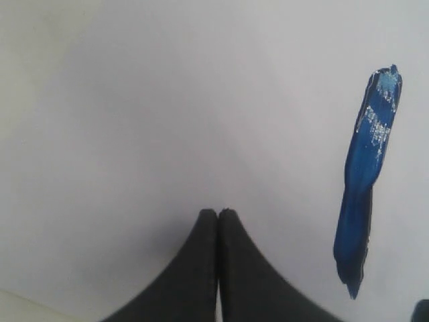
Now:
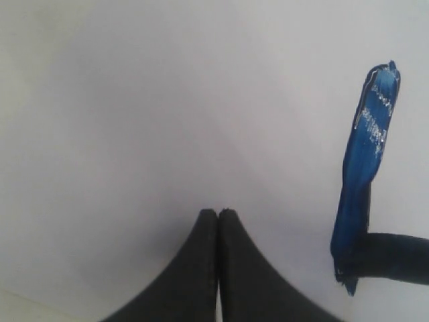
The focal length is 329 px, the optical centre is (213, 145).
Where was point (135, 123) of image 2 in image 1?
[139, 127]
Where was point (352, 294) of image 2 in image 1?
[354, 298]
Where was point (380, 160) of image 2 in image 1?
[381, 164]
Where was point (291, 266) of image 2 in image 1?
[293, 269]
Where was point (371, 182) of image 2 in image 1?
[373, 186]
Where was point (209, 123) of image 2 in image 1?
[212, 126]
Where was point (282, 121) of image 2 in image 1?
[285, 125]
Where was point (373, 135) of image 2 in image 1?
[375, 138]
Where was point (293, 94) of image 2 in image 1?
[295, 97]
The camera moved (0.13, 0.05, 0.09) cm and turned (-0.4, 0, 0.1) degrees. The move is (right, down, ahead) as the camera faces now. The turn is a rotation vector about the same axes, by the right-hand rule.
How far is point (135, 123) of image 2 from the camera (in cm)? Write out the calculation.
Match in image 1: (139, 127)
Lens distortion: small
With the camera's turn undone = (139, 127) rotated by (0.4, 0, -0.1) degrees = (139, 125)
Shift in x = 139 - 135 = 4 px, too small to triangulate
Depth by eye ≈ 12.1 cm
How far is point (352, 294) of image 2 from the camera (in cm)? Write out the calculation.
Match in image 1: (354, 298)
Lens distortion: small
With the camera's turn undone = (354, 298) rotated by (0.4, 0, -0.1) degrees = (354, 295)
Shift in x = 354 - 352 = 2 px, too small to triangulate
Depth by eye ≈ 15.3 cm
